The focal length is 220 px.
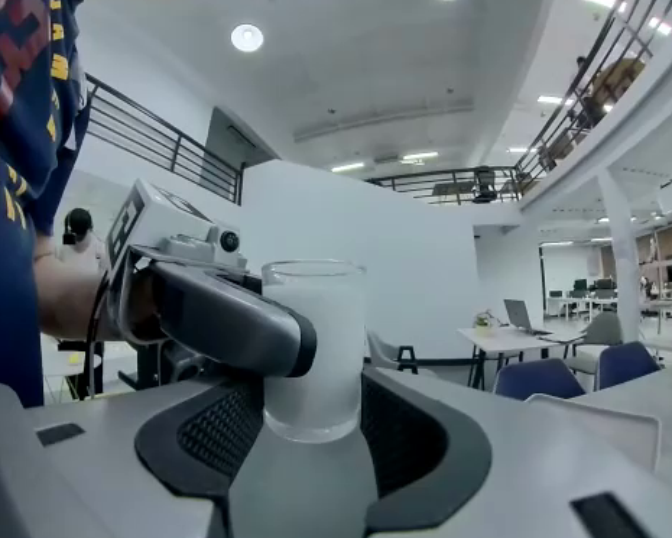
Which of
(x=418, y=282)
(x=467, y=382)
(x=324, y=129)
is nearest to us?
(x=467, y=382)

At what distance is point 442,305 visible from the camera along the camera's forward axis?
9.759 ft

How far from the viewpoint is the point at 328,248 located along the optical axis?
11.069 feet

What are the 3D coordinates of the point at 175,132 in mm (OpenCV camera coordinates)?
(-2590, -2264, 2673)

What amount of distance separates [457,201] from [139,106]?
247.96 inches

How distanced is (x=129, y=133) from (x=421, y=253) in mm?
4575

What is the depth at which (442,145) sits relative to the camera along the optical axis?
666.0 centimetres

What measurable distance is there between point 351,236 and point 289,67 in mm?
4411

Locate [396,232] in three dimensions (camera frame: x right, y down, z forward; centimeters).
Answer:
(89.5, -53.5, 317.4)

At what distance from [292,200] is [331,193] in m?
0.701

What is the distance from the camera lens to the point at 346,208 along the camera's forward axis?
337.7cm

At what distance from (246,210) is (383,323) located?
10.313 feet

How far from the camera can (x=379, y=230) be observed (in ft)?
10.581

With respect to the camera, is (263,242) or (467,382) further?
(263,242)

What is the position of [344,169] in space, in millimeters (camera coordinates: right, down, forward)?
(369, -3644, 7682)

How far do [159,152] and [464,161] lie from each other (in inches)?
354.47

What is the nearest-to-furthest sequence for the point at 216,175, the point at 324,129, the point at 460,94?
1. the point at 216,175
2. the point at 460,94
3. the point at 324,129

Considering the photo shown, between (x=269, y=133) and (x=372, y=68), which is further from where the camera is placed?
(x=269, y=133)

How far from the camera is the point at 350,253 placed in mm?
3279

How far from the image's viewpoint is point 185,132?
2.935 meters

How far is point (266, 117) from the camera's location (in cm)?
484.3

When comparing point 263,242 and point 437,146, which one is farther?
point 437,146

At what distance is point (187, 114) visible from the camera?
2.901 meters
